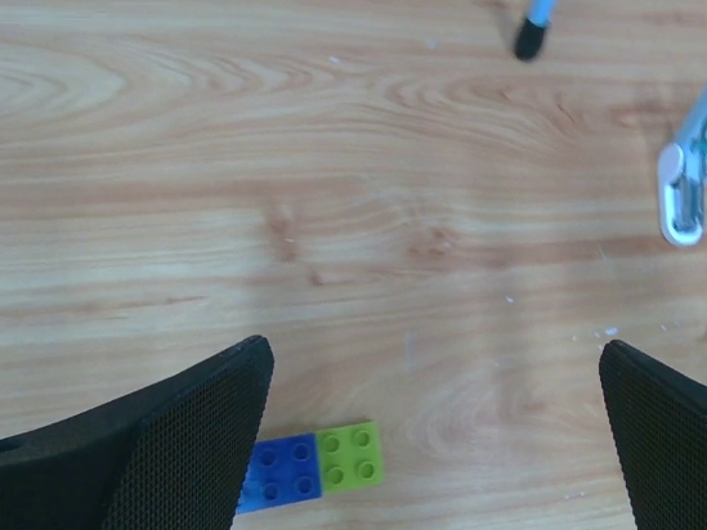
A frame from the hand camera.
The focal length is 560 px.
- depth of the pale blue stapler: 339mm
- closest to lens, the point at <66, 422> or the point at <47, 463>: the point at <47, 463>
- the point at <254, 48> z distance from camera: 349mm
- pixel of the purple-and-green block: <312, 465>
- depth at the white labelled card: can't see any white labelled card
